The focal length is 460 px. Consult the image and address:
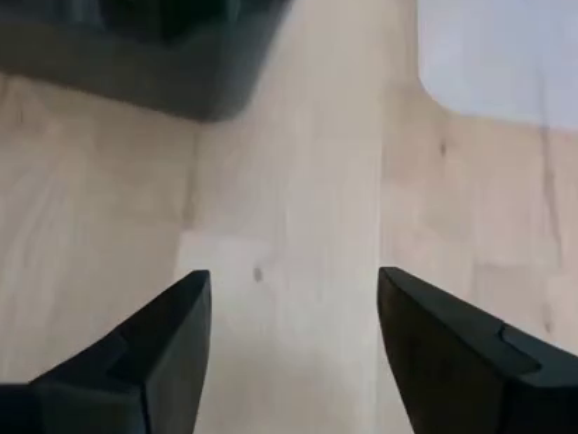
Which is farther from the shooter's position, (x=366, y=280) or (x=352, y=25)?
(x=352, y=25)

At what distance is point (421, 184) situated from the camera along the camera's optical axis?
0.767ft

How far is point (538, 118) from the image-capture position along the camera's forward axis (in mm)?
259

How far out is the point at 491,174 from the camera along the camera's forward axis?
24.3 cm

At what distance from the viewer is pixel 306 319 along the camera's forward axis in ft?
0.67

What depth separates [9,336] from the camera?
17.6cm

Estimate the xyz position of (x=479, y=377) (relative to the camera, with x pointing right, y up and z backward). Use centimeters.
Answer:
(2.7, -2.3, -6.8)

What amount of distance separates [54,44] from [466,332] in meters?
0.18

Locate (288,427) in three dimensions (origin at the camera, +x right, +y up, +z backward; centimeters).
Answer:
(-0.1, -8.7, -18.9)

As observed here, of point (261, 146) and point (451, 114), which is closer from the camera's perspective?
point (261, 146)

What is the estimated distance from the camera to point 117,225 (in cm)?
19.8

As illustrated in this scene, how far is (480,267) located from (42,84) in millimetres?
229

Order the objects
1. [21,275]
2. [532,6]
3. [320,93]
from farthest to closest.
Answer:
[532,6] → [320,93] → [21,275]

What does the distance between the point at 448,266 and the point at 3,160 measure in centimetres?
21.3

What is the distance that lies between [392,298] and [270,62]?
0.573ft

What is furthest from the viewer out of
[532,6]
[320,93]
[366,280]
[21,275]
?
[532,6]

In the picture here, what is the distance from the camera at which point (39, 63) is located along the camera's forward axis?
0.19 meters

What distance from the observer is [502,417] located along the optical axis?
6.3 centimetres

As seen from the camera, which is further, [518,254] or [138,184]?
[518,254]

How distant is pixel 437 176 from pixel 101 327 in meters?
0.17

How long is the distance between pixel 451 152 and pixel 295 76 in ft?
0.29

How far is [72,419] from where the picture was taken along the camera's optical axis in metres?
0.04

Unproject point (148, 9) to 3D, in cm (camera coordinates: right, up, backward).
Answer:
(-7.5, 11.0, -23.2)
